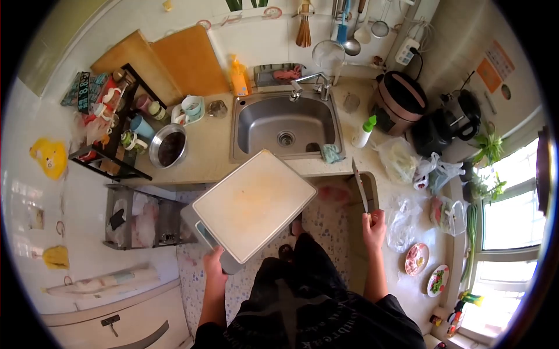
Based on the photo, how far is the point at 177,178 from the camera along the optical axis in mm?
874

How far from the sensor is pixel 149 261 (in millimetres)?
935

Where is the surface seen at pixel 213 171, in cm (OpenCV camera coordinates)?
(-30.1, 0.6, 84.9)

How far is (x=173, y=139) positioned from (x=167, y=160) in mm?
132

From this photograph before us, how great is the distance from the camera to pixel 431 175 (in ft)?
2.303

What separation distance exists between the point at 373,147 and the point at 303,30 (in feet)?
2.074

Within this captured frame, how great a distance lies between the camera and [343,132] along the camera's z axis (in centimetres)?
84.6

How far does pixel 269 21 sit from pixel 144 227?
4.237 feet

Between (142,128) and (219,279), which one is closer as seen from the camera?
(219,279)

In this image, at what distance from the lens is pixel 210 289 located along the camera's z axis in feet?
1.380

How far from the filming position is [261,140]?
1108 mm

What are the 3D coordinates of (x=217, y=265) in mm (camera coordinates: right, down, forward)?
(-168, 281, 462)

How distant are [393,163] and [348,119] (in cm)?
33.0

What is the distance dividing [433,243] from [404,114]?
0.733 metres

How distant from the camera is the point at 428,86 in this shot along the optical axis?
57.4 cm

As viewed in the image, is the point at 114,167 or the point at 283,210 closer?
the point at 283,210

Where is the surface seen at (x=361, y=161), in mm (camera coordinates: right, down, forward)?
(423, -43, 804)

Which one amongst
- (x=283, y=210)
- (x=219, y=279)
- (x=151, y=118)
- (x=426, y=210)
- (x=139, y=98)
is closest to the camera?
(x=219, y=279)

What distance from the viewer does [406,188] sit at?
75.1 centimetres

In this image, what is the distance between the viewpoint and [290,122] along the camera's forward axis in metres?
1.075

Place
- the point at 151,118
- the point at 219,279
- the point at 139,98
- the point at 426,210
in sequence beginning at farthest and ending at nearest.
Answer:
the point at 151,118 > the point at 139,98 > the point at 426,210 > the point at 219,279

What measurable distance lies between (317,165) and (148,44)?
1.025m

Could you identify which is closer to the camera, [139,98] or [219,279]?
[219,279]
